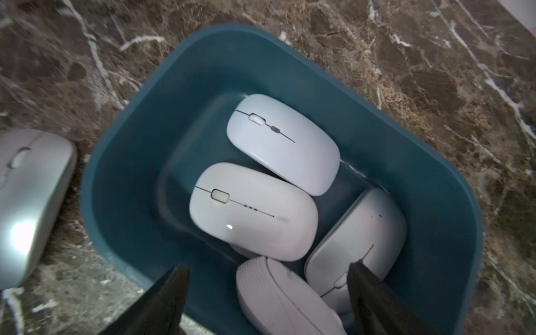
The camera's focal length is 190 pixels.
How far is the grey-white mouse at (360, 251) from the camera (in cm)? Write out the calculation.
Real span ≈ 5.8 cm
Edge pixels: (332, 228), (387, 274)
Apparent span = √((387 - 332)² + (274 - 228)²) = 72 px
Distance from the camera = focal length × real span / apparent span = 190 × 5.8 / 72 = 15.3 cm
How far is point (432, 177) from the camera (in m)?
0.143
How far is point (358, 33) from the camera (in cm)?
22.7
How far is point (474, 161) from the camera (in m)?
0.222
